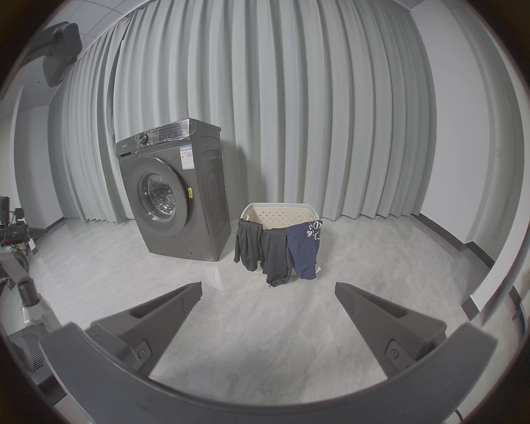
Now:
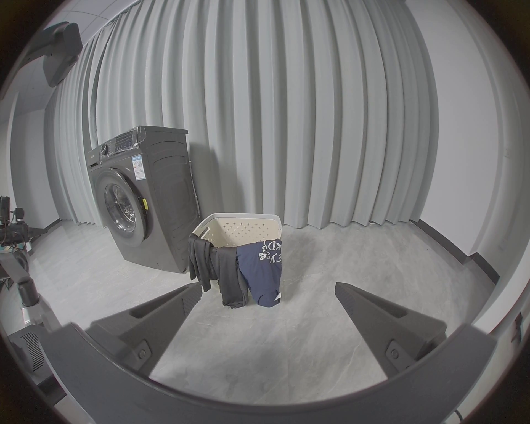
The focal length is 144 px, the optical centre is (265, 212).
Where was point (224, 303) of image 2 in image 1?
[268, 281]
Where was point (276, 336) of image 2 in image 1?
[316, 306]
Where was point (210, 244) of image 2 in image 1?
[262, 227]
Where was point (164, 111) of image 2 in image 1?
[190, 109]
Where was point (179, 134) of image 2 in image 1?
[215, 130]
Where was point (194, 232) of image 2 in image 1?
[241, 217]
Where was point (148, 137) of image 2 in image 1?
[198, 130]
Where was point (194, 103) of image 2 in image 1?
[223, 103]
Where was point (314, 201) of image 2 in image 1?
[329, 196]
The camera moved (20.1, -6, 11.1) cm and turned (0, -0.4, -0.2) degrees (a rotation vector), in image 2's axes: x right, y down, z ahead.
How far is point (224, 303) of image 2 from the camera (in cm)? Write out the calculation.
Match in image 1: (268, 281)
Lens distortion: too large to triangulate
Estimated depth: about 56.8 cm
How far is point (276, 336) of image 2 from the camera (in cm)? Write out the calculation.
Match in image 1: (316, 306)
Lens distortion: too large to triangulate
Estimated depth: about 47.7 cm
